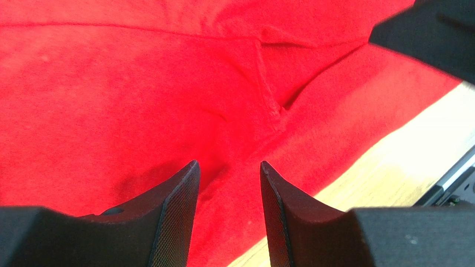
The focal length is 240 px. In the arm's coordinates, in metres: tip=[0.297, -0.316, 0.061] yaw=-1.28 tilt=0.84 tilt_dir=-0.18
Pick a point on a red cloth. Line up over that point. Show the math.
Red cloth: at (150, 84)
Going straight down, the gripper lands at: (209, 155)
Gap right in the image ≈ -0.039 m
Gap up in the image ≈ 0.051 m
Image right, in the arm's axes = (cos(yaw), sin(yaw)) = (cos(-1.28), sin(-1.28)) = (0.287, -0.958)
Image up, in the arm's axes = (-sin(yaw), cos(yaw)) = (0.958, 0.287)
Move = gap right * image right + gap up * image up = -0.039 * (0.287, -0.958) + 0.051 * (0.958, 0.287) = (0.038, 0.052) m
Target = tip + move = (0.297, -0.316) + (0.038, 0.052) = (0.335, -0.264) m
Distance to move = sqrt(0.038^2 + 0.052^2) = 0.064 m
Lined up before the move (within 0.02 m)? 0.064 >= 0.02, so no
